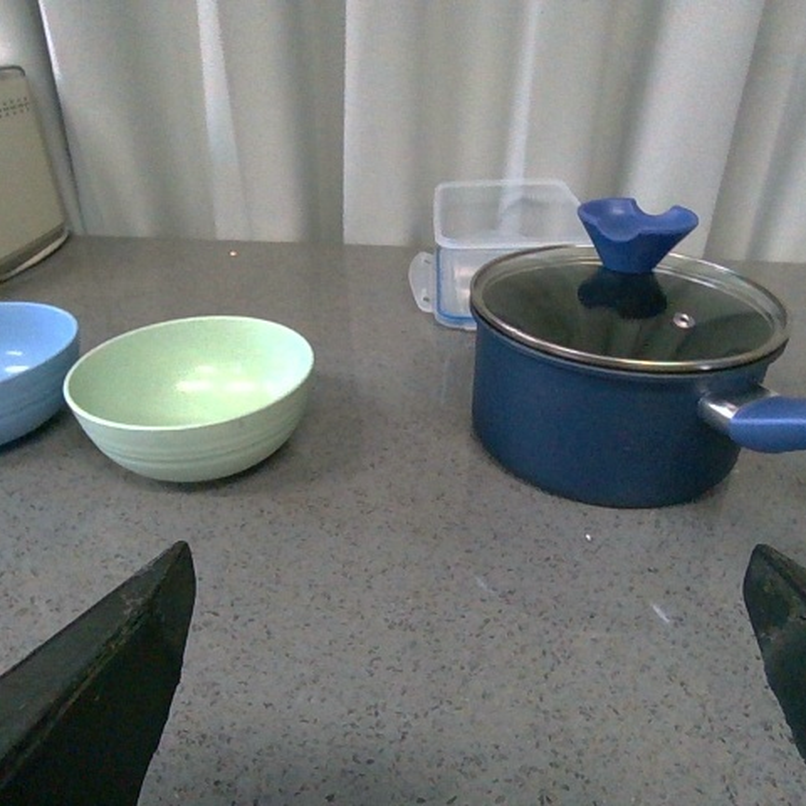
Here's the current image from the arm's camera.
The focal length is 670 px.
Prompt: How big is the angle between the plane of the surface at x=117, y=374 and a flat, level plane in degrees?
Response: 66 deg

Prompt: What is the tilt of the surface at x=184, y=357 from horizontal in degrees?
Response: 70 deg

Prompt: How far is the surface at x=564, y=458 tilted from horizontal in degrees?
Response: 86 deg

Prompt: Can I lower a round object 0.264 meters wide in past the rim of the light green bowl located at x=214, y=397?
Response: no

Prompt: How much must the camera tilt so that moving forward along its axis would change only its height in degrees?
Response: 60 deg

